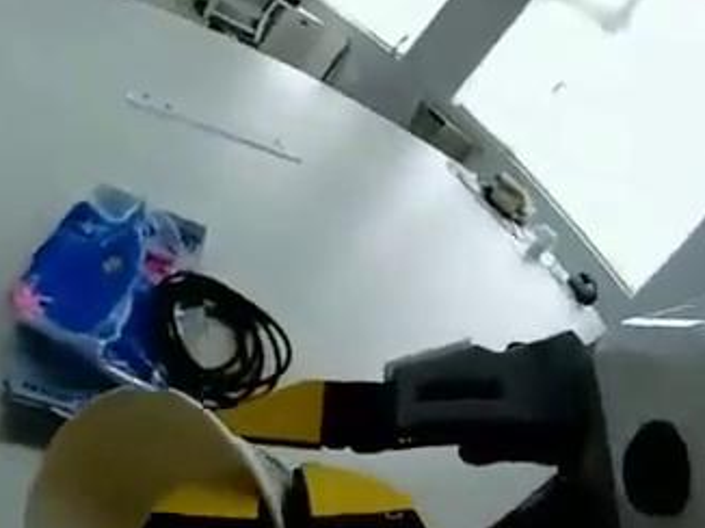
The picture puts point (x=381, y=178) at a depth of 0.921 m.
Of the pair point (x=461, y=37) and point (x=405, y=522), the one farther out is point (x=461, y=37).
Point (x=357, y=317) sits 0.481 m from the camera.
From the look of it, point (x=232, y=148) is 0.579 m from the camera.
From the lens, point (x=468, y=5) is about 2.976 m away.
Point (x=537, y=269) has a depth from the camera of 1.392 m.
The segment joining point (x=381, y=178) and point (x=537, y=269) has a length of 0.740 m.
